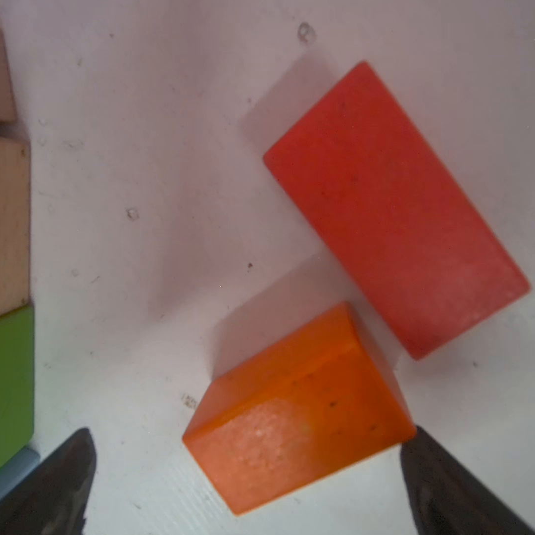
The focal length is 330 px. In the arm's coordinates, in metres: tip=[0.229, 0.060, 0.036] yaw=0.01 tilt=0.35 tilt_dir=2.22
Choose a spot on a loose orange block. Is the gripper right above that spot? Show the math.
Loose orange block: at (297, 412)
Where the gripper would land: (255, 440)
Error right in the picture: about 0.012 m
Error up in the picture: about 0.011 m
Picture right, in the arm's axes = (cos(yaw), sin(yaw)) = (cos(0.01), sin(0.01)) = (1.000, 0.010)
Picture up, in the arm's axes = (-sin(yaw), cos(yaw)) = (-0.010, 1.000)
Move = error right * picture right + error up * picture up = 0.012 * (1.000, 0.010) + 0.011 * (-0.010, 1.000) = (0.012, 0.011) m
New position = tip + move = (0.229, 0.060) + (0.012, 0.011) = (0.241, 0.071) m
Distance to move = sqrt(0.012^2 + 0.011^2) = 0.016 m
Lined up (within 0.02 m)? 0.016 < 0.02, so yes
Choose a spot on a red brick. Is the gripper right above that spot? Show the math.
Red brick: at (395, 211)
Where the gripper would land: (255, 440)
Error right in the picture: about 0.034 m
Error up in the picture: about 0.063 m
Picture right, in the arm's axes = (cos(yaw), sin(yaw)) = (cos(0.01), sin(0.01)) = (1.000, 0.010)
Picture up, in the arm's axes = (-sin(yaw), cos(yaw)) = (-0.010, 1.000)
Move = error right * picture right + error up * picture up = 0.034 * (1.000, 0.010) + 0.063 * (-0.010, 1.000) = (0.033, 0.063) m
New position = tip + move = (0.229, 0.060) + (0.033, 0.063) = (0.262, 0.123) m
Distance to move = sqrt(0.033^2 + 0.063^2) = 0.071 m
Lined up (within 0.02 m)? 0.071 >= 0.02, so no
